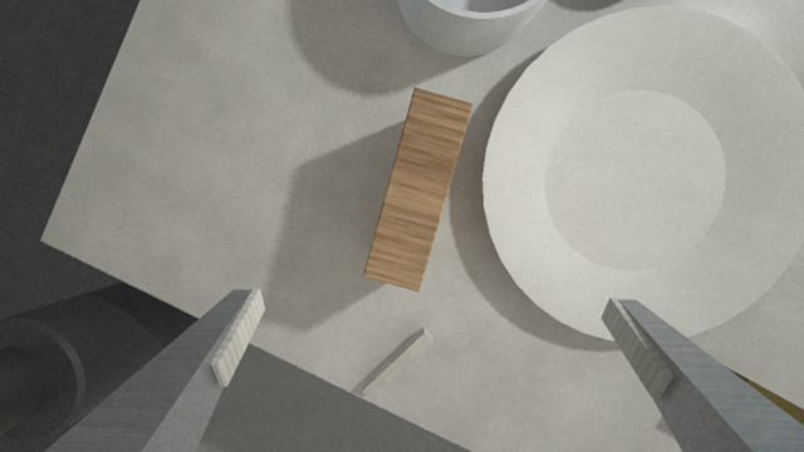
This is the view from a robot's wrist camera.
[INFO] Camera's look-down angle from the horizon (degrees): 85
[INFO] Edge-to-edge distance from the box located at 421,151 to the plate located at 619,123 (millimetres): 21
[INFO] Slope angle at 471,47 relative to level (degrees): 86
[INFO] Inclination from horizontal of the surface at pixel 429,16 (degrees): 88
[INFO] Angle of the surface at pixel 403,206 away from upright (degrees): 90
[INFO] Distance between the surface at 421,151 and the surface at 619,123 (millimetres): 153
